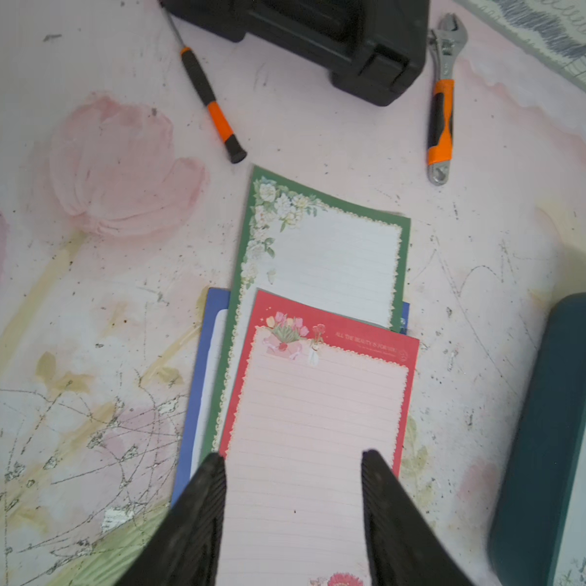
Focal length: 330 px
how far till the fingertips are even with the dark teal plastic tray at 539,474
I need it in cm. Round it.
The dark teal plastic tray at 539,474 is 15 cm ahead.

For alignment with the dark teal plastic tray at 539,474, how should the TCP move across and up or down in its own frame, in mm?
The in-plane displacement from the gripper axis to the dark teal plastic tray at 539,474 amounts to 242 mm right and 213 mm down.

